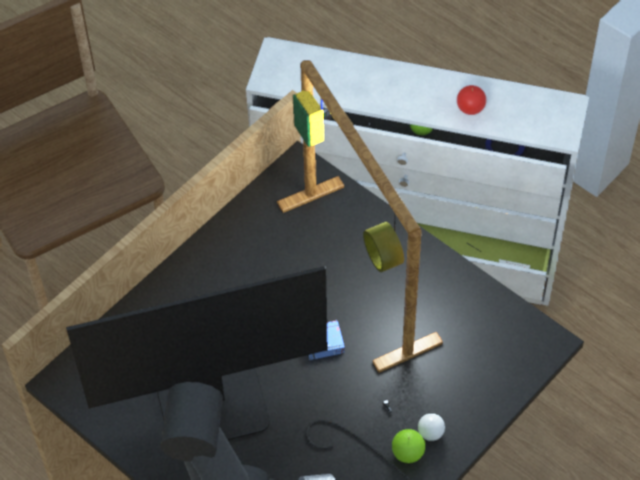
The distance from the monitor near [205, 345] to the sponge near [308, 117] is 1.8 ft.
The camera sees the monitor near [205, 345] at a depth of 10.8 ft.
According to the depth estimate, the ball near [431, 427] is 11.2 ft from the camera.
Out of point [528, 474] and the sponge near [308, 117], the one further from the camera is point [528, 474].
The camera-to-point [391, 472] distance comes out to 11.2 ft.
